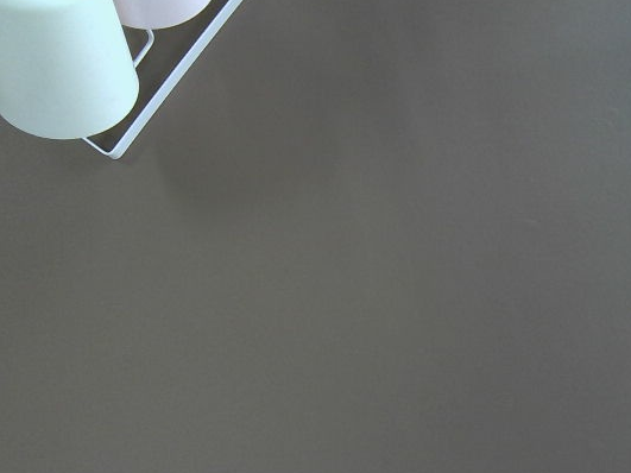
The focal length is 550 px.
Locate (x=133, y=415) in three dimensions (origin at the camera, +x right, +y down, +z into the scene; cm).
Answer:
(-12.5, 12.4, 38.4)

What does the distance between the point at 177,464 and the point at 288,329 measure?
0.12 metres

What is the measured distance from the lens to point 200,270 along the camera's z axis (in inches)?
15.35

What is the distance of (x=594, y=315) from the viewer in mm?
378

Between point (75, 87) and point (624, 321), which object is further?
point (624, 321)

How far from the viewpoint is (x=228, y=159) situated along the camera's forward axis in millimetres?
395

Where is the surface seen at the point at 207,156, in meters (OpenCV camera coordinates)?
(-0.076, -0.056, 0.395)

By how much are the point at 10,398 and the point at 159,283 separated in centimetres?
13.0

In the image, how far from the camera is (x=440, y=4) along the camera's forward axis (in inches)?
15.63

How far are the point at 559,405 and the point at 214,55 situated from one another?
1.134 ft

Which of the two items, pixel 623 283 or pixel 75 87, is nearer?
pixel 75 87

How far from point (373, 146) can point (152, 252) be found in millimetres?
172

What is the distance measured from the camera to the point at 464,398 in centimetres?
37.7

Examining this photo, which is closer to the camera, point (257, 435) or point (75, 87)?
point (75, 87)

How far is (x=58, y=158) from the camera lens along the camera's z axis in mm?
399

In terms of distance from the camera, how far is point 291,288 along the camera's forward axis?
0.39m

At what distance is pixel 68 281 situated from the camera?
0.39m

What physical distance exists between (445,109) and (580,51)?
0.11 m

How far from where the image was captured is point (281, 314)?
386mm

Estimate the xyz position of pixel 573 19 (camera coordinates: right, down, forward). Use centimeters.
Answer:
(18.5, -15.6, 39.3)

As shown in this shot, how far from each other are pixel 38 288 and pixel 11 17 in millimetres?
195
